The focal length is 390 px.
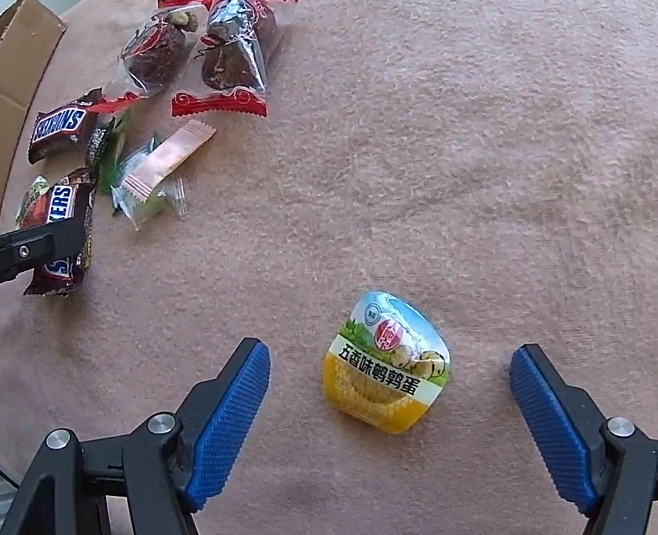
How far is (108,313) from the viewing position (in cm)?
17.7

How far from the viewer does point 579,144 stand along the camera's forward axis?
0.381 ft

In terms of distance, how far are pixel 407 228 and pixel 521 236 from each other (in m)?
0.040

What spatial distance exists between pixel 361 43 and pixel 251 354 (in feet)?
0.447

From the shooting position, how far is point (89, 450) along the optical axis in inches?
2.83

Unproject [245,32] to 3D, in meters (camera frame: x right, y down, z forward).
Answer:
(-0.039, -0.098, 0.141)

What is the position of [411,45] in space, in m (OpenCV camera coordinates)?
(0.033, -0.096, 0.144)

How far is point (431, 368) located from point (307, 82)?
129mm

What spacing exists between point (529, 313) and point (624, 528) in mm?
85

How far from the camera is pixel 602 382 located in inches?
4.09

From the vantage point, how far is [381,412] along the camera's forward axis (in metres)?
0.113

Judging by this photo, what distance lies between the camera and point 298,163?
0.153 meters

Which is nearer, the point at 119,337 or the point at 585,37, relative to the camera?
the point at 585,37

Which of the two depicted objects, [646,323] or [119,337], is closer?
[646,323]

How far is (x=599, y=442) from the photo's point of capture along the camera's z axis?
0.062 m

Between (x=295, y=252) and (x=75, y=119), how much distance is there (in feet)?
0.592

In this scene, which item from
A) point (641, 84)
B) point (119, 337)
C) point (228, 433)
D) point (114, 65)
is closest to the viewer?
point (228, 433)

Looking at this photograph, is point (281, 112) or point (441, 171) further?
point (281, 112)

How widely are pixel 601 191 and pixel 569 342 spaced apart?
2.19 inches

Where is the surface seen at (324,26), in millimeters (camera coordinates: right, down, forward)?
(-6, -116, 162)

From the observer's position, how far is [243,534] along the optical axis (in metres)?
0.138

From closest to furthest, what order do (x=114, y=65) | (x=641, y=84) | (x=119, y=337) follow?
(x=641, y=84)
(x=119, y=337)
(x=114, y=65)

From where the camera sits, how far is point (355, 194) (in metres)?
0.142
